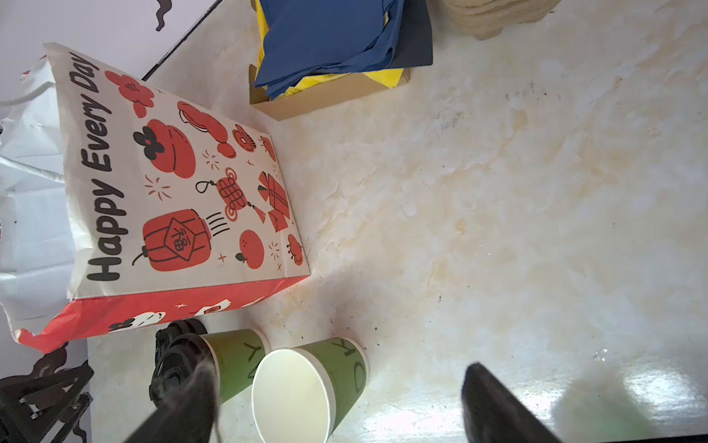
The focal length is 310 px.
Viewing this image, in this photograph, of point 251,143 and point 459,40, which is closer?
point 459,40

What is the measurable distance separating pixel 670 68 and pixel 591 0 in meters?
0.089

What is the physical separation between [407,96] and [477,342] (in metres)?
0.261

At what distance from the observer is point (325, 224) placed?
408mm

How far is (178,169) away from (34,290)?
0.151 metres

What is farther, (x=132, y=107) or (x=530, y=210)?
(x=530, y=210)

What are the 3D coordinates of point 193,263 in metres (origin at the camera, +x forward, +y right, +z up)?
(0.252, -0.133, -0.032)

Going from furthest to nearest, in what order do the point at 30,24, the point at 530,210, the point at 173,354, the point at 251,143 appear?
the point at 30,24
the point at 251,143
the point at 173,354
the point at 530,210

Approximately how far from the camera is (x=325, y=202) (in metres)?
0.410

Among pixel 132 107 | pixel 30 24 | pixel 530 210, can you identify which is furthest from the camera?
pixel 30 24

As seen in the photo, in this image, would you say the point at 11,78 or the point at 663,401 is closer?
the point at 663,401

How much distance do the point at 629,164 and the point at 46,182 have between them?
527mm

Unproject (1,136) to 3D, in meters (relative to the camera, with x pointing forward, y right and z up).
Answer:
(0.272, -0.333, 0.075)

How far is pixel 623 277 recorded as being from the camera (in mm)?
272

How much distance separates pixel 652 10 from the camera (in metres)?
0.272

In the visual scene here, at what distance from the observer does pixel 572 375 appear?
28.3cm

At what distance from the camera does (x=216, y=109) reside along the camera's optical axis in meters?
0.526

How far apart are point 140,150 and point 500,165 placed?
0.329 metres

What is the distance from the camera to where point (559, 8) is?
30.3 cm

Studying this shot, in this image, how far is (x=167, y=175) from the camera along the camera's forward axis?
0.256m

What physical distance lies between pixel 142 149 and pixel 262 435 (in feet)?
0.853

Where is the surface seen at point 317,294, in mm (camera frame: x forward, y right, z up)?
(405, -49, -86)

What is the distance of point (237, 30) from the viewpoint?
0.519 meters
